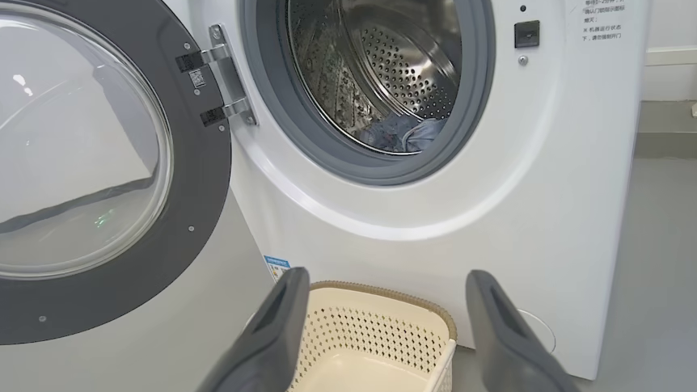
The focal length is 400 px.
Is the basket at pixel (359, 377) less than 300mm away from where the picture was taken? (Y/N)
N
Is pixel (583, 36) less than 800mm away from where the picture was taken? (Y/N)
Y
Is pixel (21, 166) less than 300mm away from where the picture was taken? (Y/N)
N
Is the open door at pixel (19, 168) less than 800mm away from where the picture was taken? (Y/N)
Y
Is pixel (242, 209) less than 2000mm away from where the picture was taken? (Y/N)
Y
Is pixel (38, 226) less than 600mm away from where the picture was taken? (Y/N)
Y
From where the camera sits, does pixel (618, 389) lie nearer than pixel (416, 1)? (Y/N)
Y
